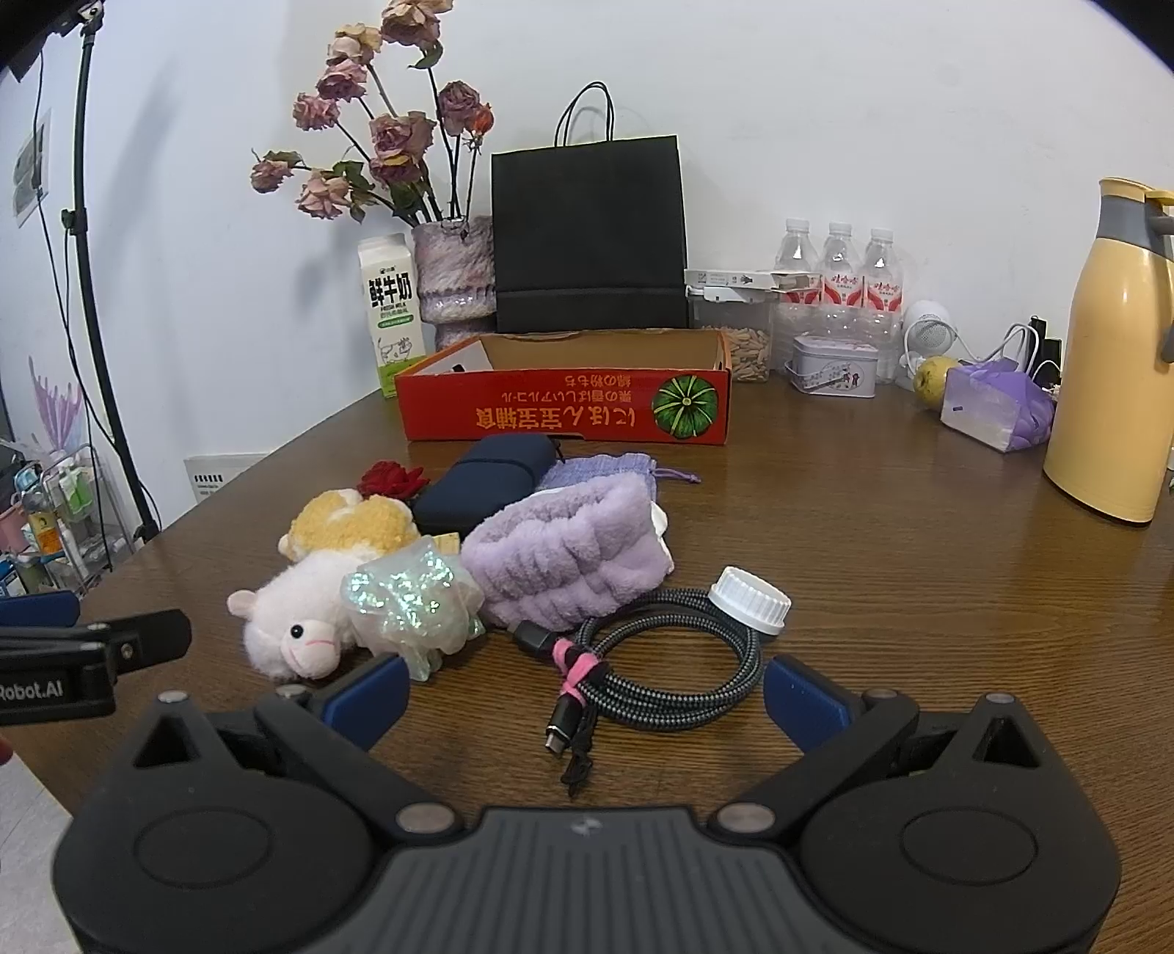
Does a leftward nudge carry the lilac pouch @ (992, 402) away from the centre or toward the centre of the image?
toward the centre
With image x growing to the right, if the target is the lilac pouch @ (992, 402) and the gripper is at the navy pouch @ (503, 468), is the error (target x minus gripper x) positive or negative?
positive
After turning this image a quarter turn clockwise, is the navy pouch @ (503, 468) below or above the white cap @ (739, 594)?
above
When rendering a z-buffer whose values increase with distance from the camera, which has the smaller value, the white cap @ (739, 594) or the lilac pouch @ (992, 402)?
the white cap
